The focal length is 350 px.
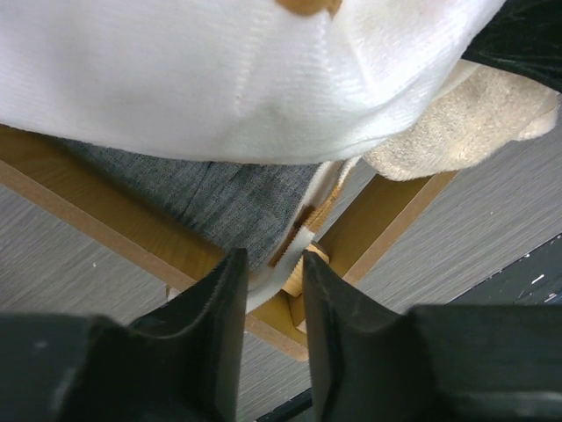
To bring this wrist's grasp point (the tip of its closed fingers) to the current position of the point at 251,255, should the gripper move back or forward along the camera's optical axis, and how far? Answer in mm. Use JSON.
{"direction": "forward", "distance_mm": 38}

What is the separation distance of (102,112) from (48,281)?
0.813 ft

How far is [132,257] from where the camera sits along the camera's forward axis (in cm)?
15.1

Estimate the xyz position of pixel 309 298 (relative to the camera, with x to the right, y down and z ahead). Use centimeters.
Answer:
(0.8, 2.6, 10.3)

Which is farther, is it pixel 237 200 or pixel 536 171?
pixel 536 171

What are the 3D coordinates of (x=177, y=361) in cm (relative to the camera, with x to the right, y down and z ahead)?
(-1.5, 2.2, 5.0)

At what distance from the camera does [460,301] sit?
31.5cm

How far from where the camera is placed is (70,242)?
258mm

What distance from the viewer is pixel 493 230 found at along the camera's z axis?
0.963 ft

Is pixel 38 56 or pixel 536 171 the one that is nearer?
pixel 38 56

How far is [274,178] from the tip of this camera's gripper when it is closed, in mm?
50

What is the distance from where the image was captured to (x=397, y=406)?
0.135 feet

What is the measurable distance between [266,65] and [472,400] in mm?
63

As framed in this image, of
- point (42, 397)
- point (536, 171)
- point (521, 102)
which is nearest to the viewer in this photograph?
point (42, 397)

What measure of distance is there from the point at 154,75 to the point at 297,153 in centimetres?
3.7

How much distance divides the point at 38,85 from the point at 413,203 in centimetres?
15.0

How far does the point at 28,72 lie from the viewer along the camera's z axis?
2.85 inches

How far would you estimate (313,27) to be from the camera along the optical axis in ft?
0.213

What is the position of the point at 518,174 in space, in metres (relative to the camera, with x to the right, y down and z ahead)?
(0.193, -0.031, 0.278)

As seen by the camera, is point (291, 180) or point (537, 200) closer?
point (291, 180)

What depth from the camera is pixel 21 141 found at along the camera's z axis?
148 mm

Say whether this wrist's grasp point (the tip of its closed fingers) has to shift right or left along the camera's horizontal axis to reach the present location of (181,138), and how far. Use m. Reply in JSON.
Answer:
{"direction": "left", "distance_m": 0.020}

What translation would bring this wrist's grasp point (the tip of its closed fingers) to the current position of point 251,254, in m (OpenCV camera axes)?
(-0.013, 0.004, 0.038)

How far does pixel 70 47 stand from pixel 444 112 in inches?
4.55

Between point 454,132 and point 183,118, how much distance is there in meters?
0.100

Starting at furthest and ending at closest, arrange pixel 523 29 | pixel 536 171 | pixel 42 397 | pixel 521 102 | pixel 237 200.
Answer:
pixel 536 171 → pixel 237 200 → pixel 521 102 → pixel 523 29 → pixel 42 397

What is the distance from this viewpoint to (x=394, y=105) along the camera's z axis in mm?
84
